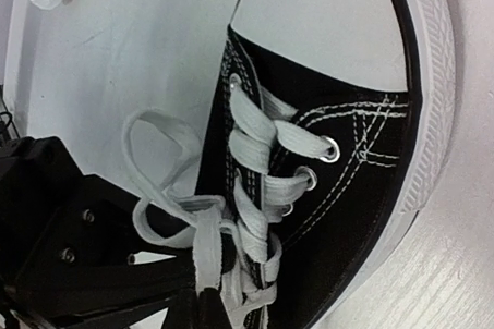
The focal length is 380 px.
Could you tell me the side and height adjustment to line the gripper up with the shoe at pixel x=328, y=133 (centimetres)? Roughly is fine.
Adjust 4cm right and 3cm up.
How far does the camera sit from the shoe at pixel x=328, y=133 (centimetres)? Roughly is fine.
Depth: 11cm.
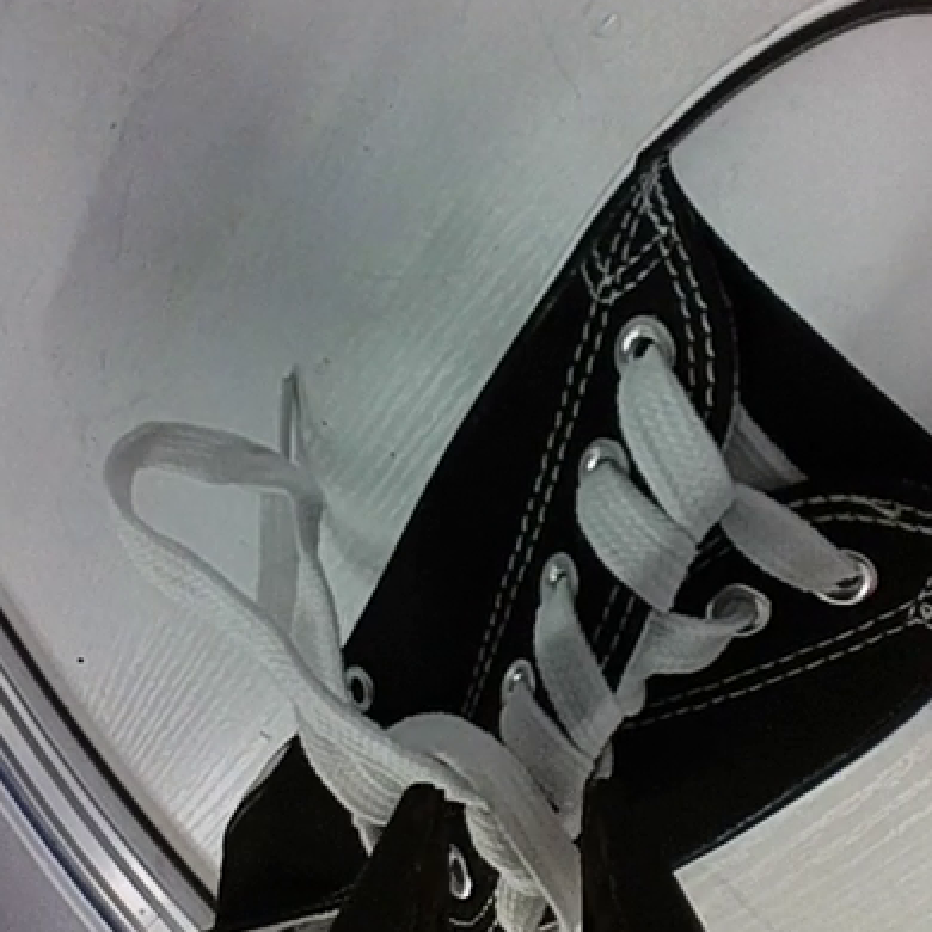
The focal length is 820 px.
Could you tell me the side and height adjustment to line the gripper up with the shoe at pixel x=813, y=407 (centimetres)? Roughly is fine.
Adjust 3cm right and 4cm up.
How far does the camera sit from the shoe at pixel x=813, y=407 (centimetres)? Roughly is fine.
Depth: 9cm.
